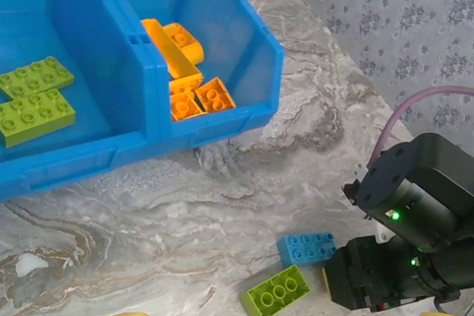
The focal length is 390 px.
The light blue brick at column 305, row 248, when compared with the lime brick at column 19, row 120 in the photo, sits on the right.
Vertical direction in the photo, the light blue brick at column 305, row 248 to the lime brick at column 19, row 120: up.
